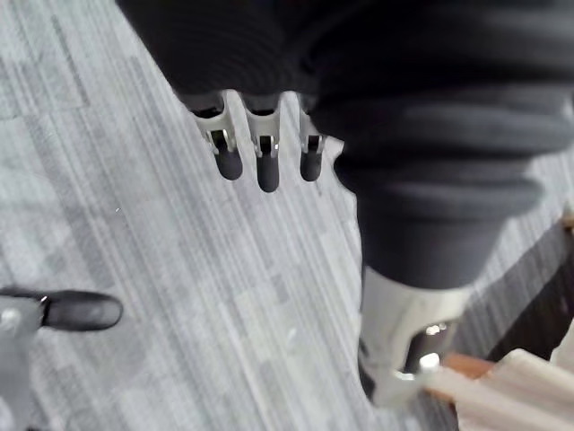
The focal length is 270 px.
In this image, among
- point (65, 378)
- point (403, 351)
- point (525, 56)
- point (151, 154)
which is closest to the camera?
point (525, 56)

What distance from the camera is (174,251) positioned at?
1.853 ft

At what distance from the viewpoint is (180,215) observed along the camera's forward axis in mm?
580

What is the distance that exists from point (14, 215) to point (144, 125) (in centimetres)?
27.6

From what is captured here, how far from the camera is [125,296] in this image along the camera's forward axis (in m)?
0.52

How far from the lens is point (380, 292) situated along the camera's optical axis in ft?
0.22

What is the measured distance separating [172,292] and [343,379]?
1.571ft

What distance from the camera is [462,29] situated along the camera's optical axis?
4.2 centimetres

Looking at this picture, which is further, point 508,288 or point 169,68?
point 508,288

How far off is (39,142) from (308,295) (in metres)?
0.64

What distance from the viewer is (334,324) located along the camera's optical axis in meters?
0.72

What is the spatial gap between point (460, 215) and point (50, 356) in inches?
25.11

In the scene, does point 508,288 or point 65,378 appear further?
point 508,288

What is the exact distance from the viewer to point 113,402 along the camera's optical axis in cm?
48.4

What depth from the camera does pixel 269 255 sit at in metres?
0.66

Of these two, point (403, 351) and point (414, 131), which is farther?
point (403, 351)

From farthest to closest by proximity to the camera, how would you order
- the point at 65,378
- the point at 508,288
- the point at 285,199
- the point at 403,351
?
the point at 508,288
the point at 285,199
the point at 65,378
the point at 403,351

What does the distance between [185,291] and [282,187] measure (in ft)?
1.12

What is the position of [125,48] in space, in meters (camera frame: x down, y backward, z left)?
(-0.373, -0.577, 0.363)

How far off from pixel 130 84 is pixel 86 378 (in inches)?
22.47

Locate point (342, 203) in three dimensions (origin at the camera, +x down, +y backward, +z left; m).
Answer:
(-0.061, -0.813, -0.141)

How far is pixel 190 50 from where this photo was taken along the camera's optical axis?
67 mm

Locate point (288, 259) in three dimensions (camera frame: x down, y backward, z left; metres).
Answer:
(0.089, -0.682, 0.017)
